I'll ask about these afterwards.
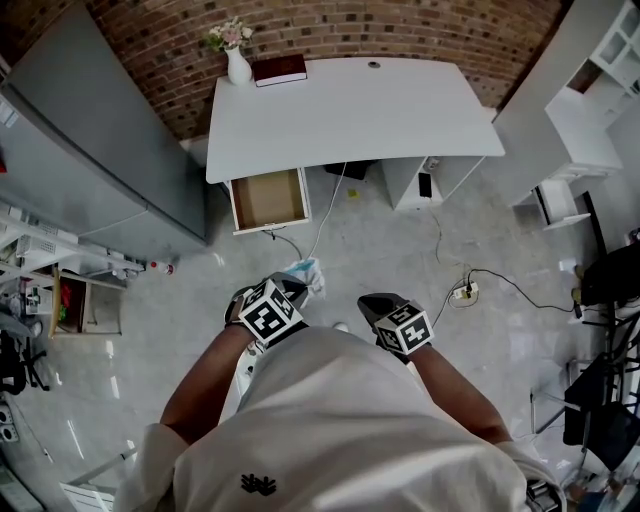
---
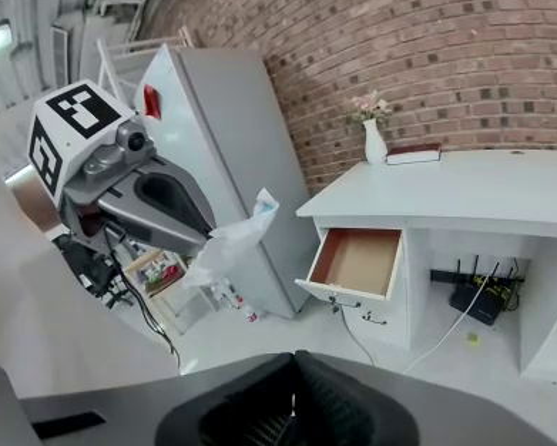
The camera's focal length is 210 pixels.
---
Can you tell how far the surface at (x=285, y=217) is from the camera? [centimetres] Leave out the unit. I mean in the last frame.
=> 141
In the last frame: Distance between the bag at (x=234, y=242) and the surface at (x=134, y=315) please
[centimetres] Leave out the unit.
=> 323
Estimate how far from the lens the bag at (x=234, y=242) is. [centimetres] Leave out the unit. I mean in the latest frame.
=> 19
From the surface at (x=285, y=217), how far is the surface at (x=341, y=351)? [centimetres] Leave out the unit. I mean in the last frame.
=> 91
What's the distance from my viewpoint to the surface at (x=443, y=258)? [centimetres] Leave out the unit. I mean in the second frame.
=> 114
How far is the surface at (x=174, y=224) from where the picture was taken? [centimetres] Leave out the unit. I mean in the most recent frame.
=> 17
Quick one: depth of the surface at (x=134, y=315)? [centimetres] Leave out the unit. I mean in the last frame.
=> 248
